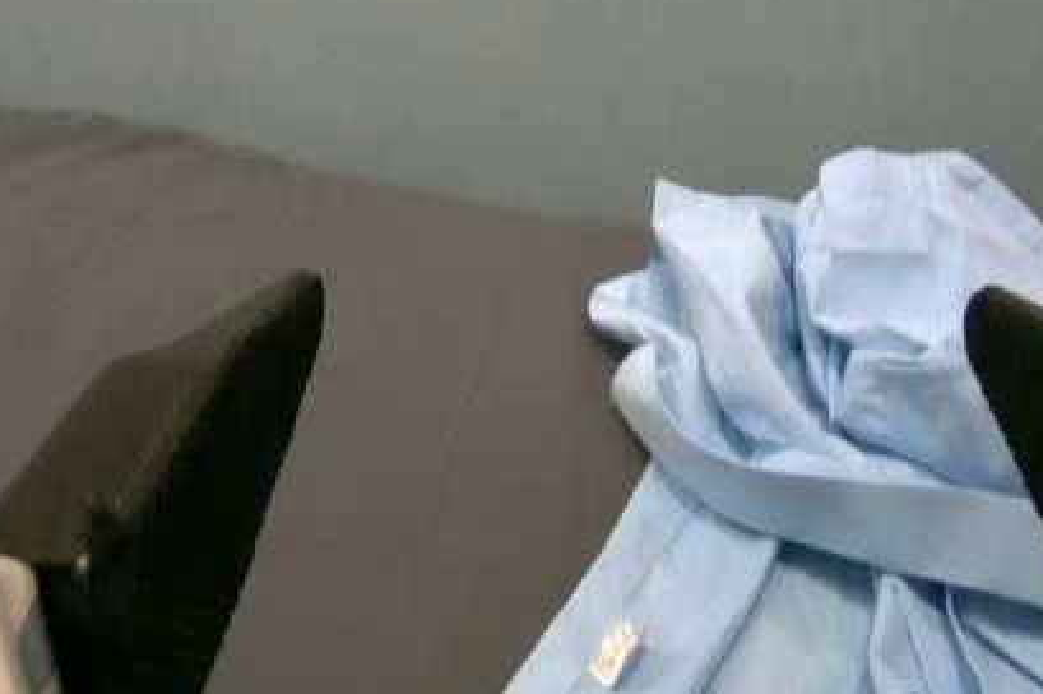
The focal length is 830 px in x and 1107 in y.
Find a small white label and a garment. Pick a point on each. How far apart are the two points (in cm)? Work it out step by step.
Small white label: at (618, 651), depth ≈ 37.7 cm
Garment: at (832, 570), depth ≈ 43.0 cm
Gap in the image plane ≈ 11.5 cm
Depth gap = 43.0 − 37.7 = 5.3 cm
Total distance = √(gap in the image plane² + depth gap²) = √(11.5² + 5.3²) = 12.7 cm
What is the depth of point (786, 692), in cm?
37.8
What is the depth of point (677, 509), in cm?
45.0
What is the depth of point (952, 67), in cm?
73.8
